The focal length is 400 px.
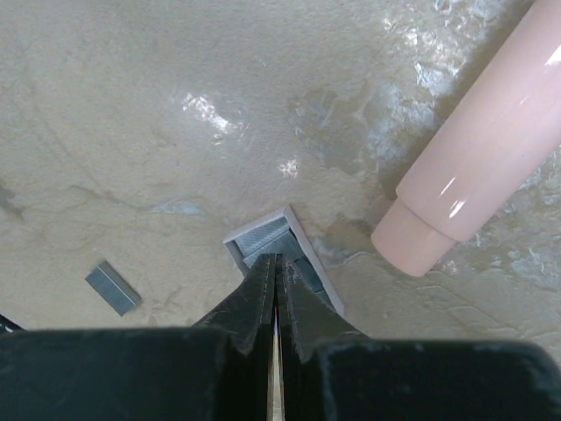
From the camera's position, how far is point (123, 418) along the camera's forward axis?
0.097ft

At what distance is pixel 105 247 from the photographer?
0.192 metres

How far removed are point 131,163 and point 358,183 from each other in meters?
0.099

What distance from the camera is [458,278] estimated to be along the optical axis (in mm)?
164

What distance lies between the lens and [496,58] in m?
0.122

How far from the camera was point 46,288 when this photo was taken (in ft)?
0.682

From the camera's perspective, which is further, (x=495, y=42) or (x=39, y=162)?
(x=39, y=162)

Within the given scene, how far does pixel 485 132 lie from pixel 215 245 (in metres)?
0.117

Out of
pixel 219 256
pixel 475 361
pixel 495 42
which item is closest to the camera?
pixel 475 361

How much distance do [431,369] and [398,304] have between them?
0.488 ft

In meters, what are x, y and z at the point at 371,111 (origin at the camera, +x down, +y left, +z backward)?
(-0.038, -0.034, -0.150)

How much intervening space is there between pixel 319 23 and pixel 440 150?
6.3 cm

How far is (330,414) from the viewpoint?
0.103ft

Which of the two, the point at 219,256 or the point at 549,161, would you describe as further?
the point at 219,256

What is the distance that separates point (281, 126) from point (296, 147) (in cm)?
1.0

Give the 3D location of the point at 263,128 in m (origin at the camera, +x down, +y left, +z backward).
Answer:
(-0.033, 0.007, -0.160)

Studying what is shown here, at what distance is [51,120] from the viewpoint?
0.176m

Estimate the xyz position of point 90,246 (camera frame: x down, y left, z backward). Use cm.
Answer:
(1.8, 9.4, -19.4)

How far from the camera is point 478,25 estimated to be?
135 mm

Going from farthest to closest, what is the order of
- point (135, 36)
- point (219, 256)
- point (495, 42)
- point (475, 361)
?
point (219, 256) > point (135, 36) > point (495, 42) > point (475, 361)

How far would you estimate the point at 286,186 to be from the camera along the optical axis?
0.543 feet

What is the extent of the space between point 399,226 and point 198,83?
0.096m

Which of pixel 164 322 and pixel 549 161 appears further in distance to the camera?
pixel 164 322
